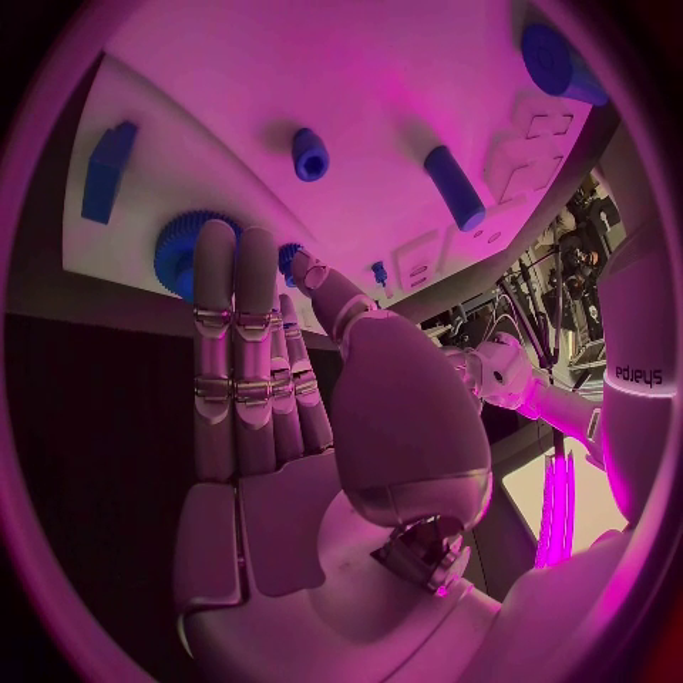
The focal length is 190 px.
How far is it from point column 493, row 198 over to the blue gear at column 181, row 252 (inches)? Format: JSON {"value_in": 9.7}
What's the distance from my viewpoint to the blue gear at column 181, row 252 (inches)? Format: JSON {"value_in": 3.1}
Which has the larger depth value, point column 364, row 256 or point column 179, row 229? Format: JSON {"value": "point column 364, row 256"}
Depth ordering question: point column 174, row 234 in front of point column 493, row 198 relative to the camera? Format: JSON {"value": true}
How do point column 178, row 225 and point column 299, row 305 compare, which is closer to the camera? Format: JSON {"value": "point column 178, row 225"}
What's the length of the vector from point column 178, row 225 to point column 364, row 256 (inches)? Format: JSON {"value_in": 5.9}
